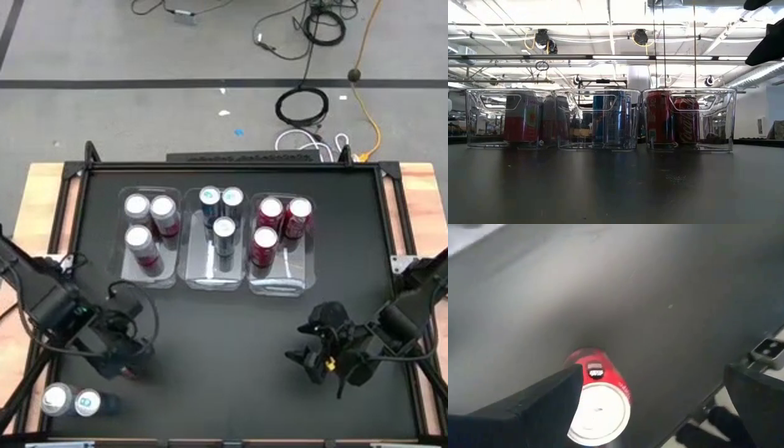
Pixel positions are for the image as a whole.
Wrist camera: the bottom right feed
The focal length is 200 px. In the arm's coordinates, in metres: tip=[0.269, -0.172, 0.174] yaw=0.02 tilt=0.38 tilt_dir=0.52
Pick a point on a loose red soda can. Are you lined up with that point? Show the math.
Loose red soda can: at (597, 404)
Going straight down, the gripper lands at: (599, 332)
Offset right in the image ≈ -0.024 m
Offset up in the image ≈ -0.037 m
Image right, in the arm's axes = (cos(yaw), sin(yaw)) = (cos(0.02), sin(0.02)) = (1.000, 0.020)
Image up, in the arm's axes = (-sin(yaw), cos(yaw)) = (-0.020, 1.000)
Move = offset right * image right + offset up * image up = -0.024 * (1.000, 0.020) + (-0.037) * (-0.020, 1.000) = (-0.023, -0.037) m
Target = tip + move = (0.269, -0.172) + (-0.023, -0.037) = (0.246, -0.209) m
Length of the move = sqrt((-0.023)^2 + (-0.037)^2) = 0.044 m
Lined up (within 0.02 m)? 0.044 >= 0.02, so no
